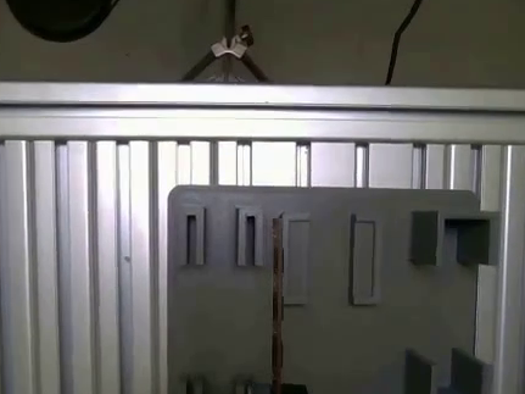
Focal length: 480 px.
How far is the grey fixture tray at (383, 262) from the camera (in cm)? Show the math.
Real size ≈ 20.5 cm
Opposite edges: (169, 306), (474, 323)
Apparent size = √((474 - 169)² + (323 - 306)²) = 305 px
Distance from the camera = focal length × real size / apparent size = 480 × 20.5 / 305 = 32.3 cm
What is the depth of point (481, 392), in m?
0.289
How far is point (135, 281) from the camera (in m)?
0.316
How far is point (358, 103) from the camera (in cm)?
31.5
